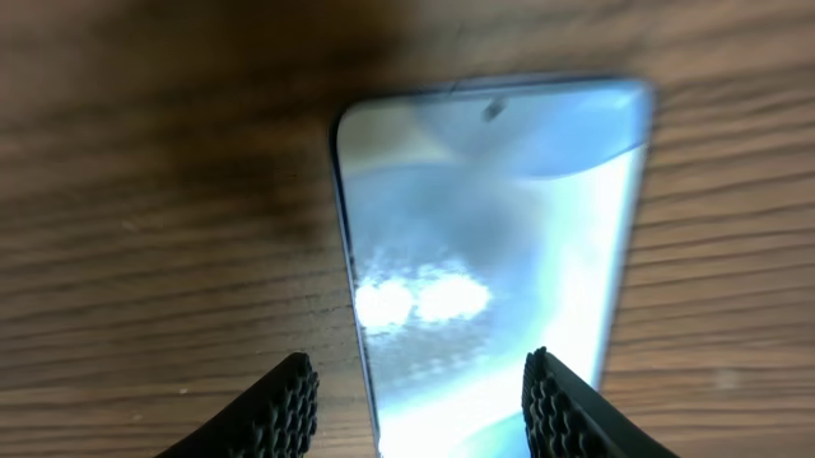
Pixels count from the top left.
Counting only the direction the gripper points, the phone @ (488, 173) is ahead of the jaw tips by 3.0 cm.
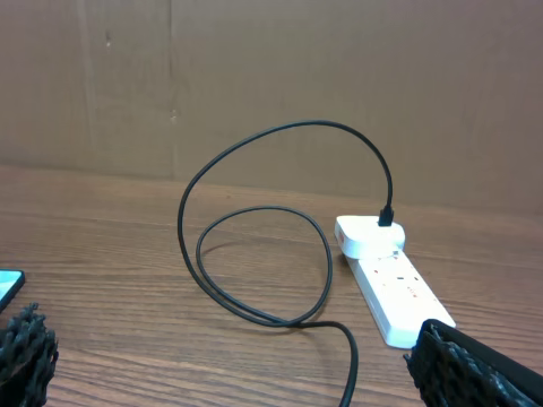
Counting only the direction the gripper points, the phone @ (7, 278) is ahead of the jaw tips by 23.1 cm.
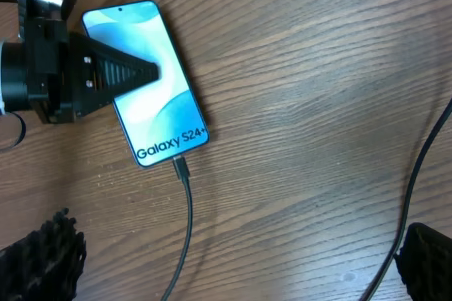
Counting only the direction the gripper points, the phone @ (157, 110) is ahead of the jaw tips by 22.5 cm.
